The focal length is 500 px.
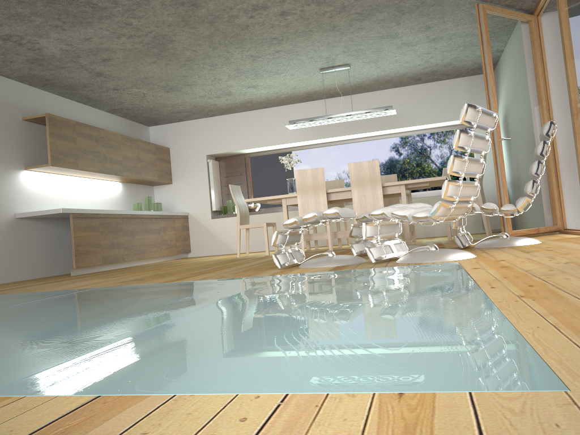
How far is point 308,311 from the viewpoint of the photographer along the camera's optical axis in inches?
68.4

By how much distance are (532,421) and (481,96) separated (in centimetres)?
785

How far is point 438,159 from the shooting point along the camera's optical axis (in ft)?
27.4

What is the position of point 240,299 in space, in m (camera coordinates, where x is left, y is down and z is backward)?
(0.22, 0.43, -2.25)

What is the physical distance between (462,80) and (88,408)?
7962 millimetres

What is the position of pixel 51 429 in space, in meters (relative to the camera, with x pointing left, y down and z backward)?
(0.38, 0.36, -0.80)

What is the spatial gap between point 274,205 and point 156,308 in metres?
6.85

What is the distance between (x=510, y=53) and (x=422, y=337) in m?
4.93

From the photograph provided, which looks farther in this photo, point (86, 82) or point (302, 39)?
point (86, 82)

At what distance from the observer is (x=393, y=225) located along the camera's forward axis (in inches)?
150

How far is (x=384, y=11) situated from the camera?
5155 mm

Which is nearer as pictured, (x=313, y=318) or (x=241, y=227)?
(x=313, y=318)

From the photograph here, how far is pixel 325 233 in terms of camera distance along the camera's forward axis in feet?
22.1

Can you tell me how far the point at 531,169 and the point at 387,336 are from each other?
131 inches

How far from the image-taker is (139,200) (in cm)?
867

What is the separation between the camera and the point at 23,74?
6005 mm

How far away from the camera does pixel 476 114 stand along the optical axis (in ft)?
10.4

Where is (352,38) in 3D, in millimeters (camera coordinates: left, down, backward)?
(-720, -1901, -5832)

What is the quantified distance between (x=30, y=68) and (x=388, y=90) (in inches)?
204

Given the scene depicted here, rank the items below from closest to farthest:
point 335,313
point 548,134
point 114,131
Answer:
point 335,313
point 548,134
point 114,131

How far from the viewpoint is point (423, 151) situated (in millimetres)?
8409

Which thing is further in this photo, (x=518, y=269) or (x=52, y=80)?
(x=52, y=80)

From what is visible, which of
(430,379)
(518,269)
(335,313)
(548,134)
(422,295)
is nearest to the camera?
(430,379)
